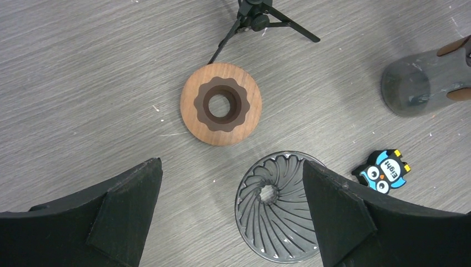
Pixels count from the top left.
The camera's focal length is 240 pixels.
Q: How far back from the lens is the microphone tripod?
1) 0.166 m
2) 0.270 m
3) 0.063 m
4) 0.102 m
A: 2
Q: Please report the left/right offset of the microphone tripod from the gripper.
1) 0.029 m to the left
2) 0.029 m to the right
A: 2
